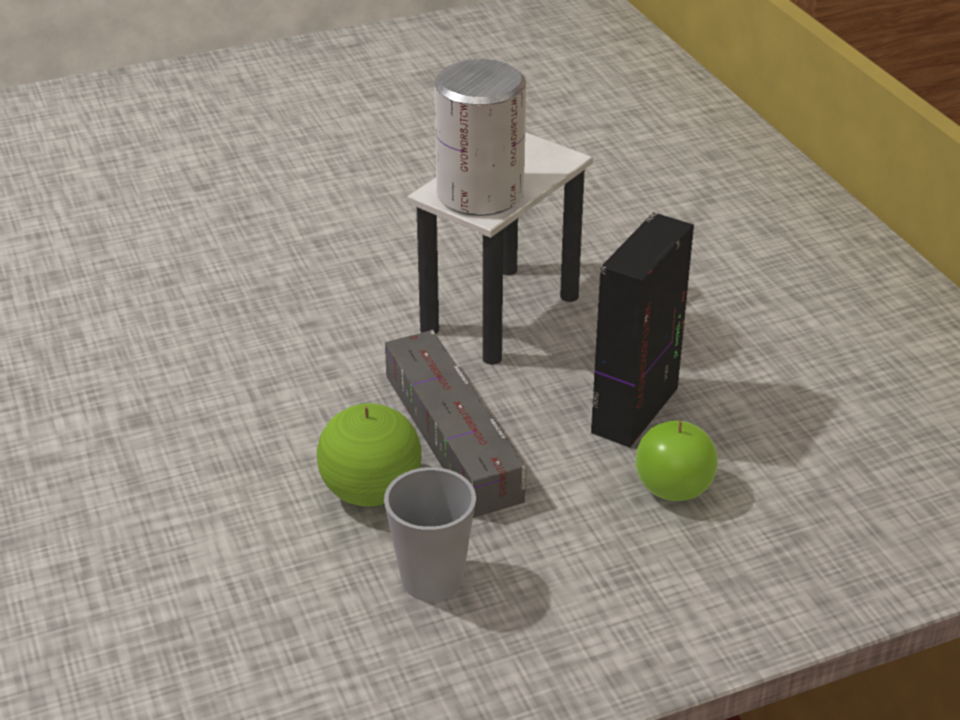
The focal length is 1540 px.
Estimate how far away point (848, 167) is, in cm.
158.1
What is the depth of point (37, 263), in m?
1.484
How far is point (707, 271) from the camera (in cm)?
147.3
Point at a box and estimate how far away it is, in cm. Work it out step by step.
Location: (640, 327)
Opposite edges: (627, 446), (650, 215)
Apparent size = sqrt((650 - 627)^2 + (446 - 215)^2) = 232 px
Physical size: about 19.0 cm
Depth = focal length * physical size / apparent size = 1540 * 19.0 / 232 = 126.1 cm
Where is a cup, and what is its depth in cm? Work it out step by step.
Location: (430, 548)
Opposite edges: (423, 468), (450, 595)
Apparent size = sqrt((450 - 423)^2 + (595 - 468)^2) = 130 px
Physical size: about 9.6 cm
Depth = focal length * physical size / apparent size = 1540 * 9.6 / 130 = 113.7 cm
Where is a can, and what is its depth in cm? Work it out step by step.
Location: (480, 136)
Opposite edges: (480, 59), (480, 215)
Apparent size = 215 - 59 = 156 px
Physical size: about 12.7 cm
Depth = focal length * physical size / apparent size = 1540 * 12.7 / 156 = 125.4 cm
